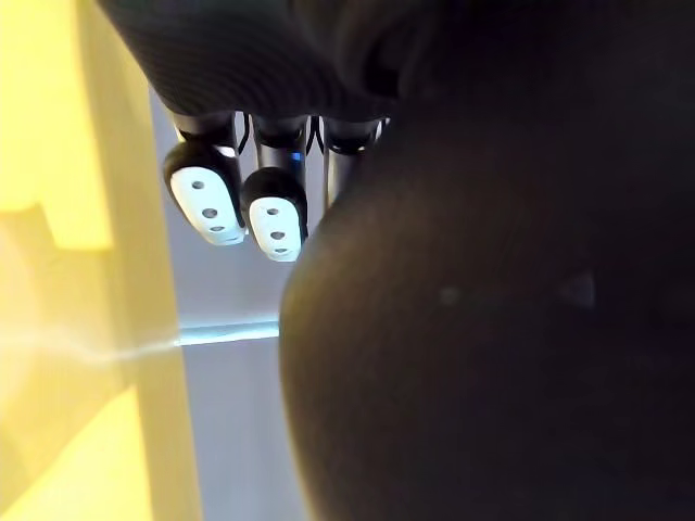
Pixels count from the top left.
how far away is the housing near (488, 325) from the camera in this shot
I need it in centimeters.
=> I'd estimate 5.1 cm.
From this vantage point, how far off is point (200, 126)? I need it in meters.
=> I'd estimate 0.086 m.
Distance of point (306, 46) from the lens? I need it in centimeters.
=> 6.0 cm, roughly.
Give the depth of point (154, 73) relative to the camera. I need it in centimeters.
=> 6.8 cm or so.
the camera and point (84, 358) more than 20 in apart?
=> No
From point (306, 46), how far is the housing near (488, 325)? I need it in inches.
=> Approximately 2.3 in.
